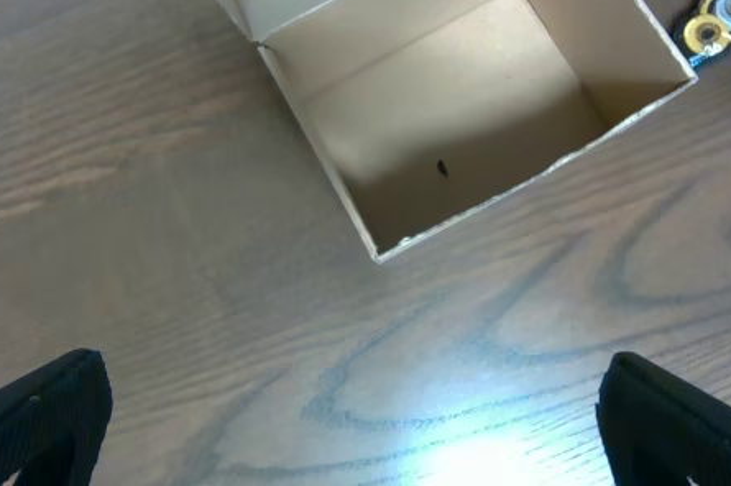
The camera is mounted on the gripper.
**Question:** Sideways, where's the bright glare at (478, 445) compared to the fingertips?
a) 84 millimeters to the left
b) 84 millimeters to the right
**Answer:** b)

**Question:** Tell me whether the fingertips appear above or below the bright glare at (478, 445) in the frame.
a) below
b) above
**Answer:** b)

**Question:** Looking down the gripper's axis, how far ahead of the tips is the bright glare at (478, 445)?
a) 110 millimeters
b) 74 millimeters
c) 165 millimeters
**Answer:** c)

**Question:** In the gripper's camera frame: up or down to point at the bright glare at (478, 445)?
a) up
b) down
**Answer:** b)

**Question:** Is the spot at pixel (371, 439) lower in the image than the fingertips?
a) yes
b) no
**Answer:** a)

